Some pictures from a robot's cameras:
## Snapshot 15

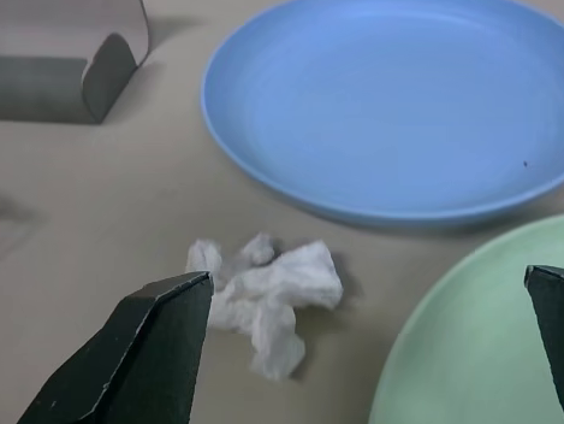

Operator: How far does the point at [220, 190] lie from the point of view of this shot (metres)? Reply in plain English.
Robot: In this image, the depth of the point at [220, 190] is roughly 0.218 meters.
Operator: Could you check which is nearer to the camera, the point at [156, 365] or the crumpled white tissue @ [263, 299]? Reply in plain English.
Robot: Between the point at [156, 365] and the crumpled white tissue @ [263, 299], the lens is nearest to the point at [156, 365].
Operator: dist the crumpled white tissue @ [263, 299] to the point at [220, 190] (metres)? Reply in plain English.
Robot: Measured in 3D, the distance from the crumpled white tissue @ [263, 299] to the point at [220, 190] is 0.074 meters.
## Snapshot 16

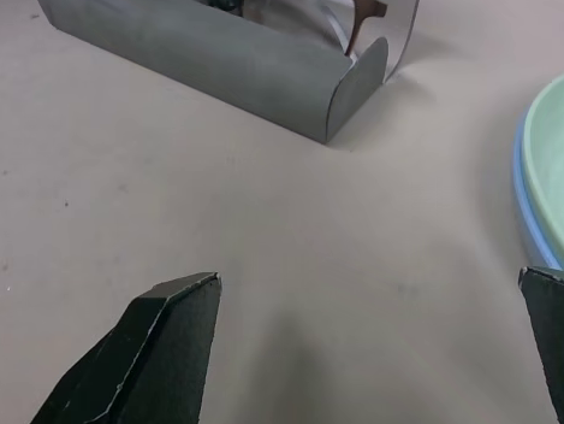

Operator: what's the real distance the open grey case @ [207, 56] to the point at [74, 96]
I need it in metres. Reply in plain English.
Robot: The segment joining the open grey case @ [207, 56] and the point at [74, 96] has a length of 0.060 meters.
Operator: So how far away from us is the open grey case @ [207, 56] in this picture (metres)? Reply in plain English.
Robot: From where the picture was taken, the open grey case @ [207, 56] is about 0.190 meters away.
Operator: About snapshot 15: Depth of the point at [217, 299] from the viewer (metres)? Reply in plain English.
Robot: The point at [217, 299] lies at roughly 0.154 meters from the camera.
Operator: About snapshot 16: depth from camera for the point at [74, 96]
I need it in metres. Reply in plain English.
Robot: Along the camera's viewing axis, the point at [74, 96] is 0.204 meters out.
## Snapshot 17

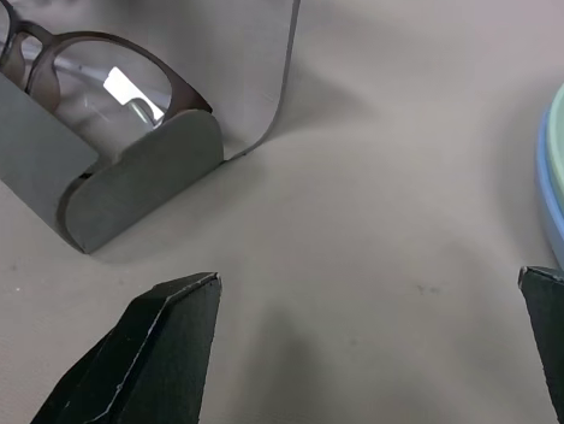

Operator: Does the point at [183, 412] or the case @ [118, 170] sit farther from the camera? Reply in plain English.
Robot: As for the point at [183, 412] and the case @ [118, 170], the farther away is the case @ [118, 170].
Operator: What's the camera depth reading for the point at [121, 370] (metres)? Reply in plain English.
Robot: The point at [121, 370] lies at roughly 0.064 meters from the camera.
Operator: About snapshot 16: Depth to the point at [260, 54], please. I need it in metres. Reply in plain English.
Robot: The camera sees the point at [260, 54] at a depth of 0.181 meters.
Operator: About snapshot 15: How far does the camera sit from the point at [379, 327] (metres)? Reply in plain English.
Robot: The distance from the camera to the point at [379, 327] is 0.164 meters.
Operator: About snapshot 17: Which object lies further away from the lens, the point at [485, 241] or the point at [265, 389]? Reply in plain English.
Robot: Looking at the point at [485, 241] and the point at [265, 389], the one further back is the point at [485, 241].
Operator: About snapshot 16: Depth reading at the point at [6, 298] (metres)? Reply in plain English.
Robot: The distance between the lens and the point at [6, 298] is 0.140 meters.
